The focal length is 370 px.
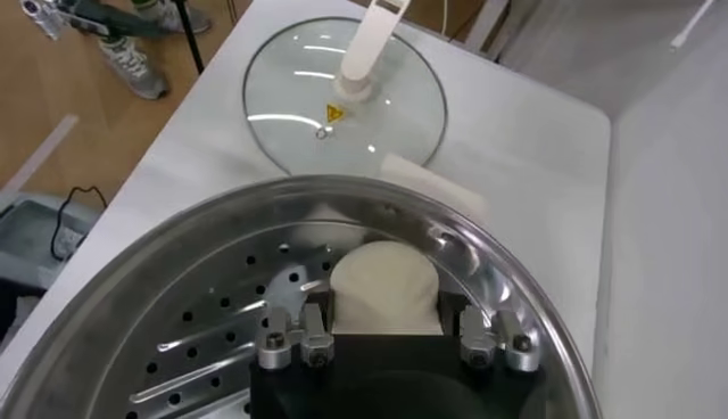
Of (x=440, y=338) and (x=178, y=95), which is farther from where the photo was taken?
(x=178, y=95)

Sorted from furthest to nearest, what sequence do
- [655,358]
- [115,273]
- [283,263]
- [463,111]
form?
1. [463,111]
2. [655,358]
3. [283,263]
4. [115,273]

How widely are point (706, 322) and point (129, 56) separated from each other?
1.565m

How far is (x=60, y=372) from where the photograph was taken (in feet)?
0.593

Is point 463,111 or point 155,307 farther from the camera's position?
point 463,111

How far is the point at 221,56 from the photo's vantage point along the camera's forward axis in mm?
521

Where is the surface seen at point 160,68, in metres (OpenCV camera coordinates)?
(-0.771, -0.528, 1.373)

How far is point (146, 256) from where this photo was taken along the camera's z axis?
19.2 cm

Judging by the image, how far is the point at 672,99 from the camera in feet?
1.588

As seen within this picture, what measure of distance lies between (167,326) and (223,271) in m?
0.048

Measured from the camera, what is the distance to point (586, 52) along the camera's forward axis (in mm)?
750

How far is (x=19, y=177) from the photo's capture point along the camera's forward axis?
1143 mm

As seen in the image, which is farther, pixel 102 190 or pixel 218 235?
pixel 102 190

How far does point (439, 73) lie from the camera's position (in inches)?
22.46

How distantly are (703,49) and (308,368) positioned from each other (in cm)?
60.5

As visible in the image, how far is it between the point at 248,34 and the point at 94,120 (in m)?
1.039

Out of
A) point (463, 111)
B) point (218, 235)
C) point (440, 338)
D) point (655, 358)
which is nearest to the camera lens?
point (440, 338)

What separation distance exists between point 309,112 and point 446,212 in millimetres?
339

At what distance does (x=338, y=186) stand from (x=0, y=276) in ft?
3.021

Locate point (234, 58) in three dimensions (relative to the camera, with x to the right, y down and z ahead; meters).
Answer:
(-0.188, -0.215, 0.522)

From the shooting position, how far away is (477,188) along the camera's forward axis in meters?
0.504

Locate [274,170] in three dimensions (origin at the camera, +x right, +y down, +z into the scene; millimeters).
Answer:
(-118, -51, 469)

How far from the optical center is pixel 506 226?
491mm
